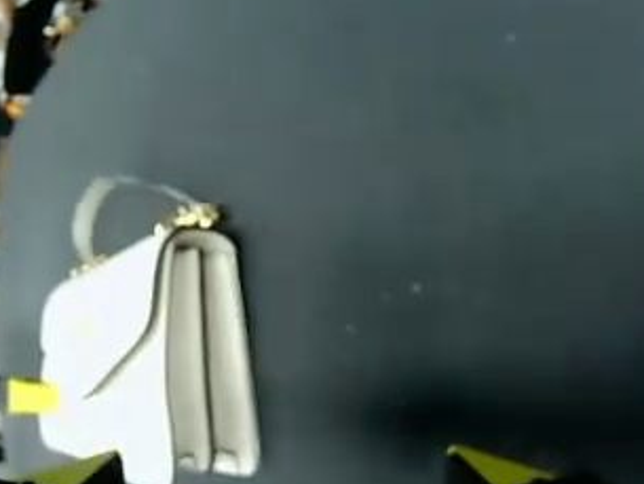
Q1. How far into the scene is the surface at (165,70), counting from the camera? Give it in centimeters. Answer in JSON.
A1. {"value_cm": 33.0}

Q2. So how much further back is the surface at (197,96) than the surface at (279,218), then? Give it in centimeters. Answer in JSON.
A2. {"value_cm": 6.4}

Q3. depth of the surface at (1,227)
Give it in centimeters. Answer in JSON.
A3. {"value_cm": 67.8}

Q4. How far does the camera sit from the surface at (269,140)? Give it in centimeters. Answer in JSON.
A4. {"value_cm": 24.3}

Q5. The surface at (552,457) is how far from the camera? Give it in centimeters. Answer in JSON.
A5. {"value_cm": 13.3}

